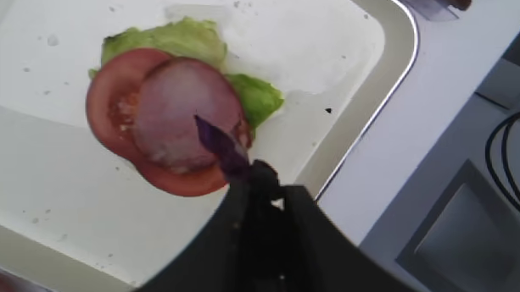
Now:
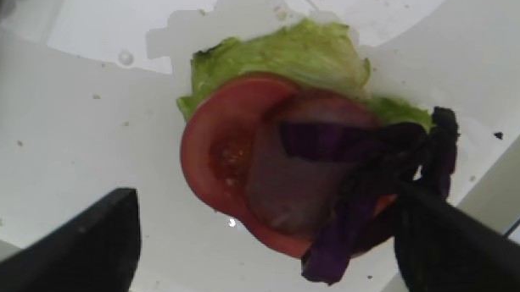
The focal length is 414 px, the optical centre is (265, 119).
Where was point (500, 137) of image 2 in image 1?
[329, 112]
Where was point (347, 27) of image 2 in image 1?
[214, 23]
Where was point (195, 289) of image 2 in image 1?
[99, 240]
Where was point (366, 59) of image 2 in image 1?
[225, 43]
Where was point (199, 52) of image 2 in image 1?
[108, 37]
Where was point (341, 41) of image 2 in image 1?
[209, 32]
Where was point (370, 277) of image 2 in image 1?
hidden
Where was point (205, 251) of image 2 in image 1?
[108, 205]
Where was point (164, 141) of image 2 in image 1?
[77, 106]
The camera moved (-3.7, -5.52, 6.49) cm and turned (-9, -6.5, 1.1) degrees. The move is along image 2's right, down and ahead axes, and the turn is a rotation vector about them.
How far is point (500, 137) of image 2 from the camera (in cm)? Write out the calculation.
Match in image 1: (329, 112)
Lens distortion: small
Without the rotation = (329, 112) rotated by (9, 6.5, -1.1) degrees = (379, 43)
Parallax in x = 379 - 500 = -121 px
Pixels from centre = 379 - 265 = 114 px
Depth = (focal length * move right - pixels from centre * move ahead) / parallax = (414 * (-3.7) - 114 * 6.49) / (-121) = (-1531.8 - 739.86) / (-121) = -2271.66 / (-121) = 18.8 cm
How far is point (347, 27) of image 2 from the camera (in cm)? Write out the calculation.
Match in image 1: (214, 23)
Lens distortion: small
Without the rotation = (214, 23) rotated by (9, 6.5, -1.1) degrees = (257, -47)
Parallax in x = 257 - 347 = -90 px
Pixels from centre = 257 - 265 = -8 px
Depth = (focal length * move right - pixels from centre * move ahead) / parallax = (414 * (-3.7) - (-8) * 6.49) / (-90) = (-1531.8 - (-51.92)) / (-90) = -1479.88 / (-90) = 16.4 cm
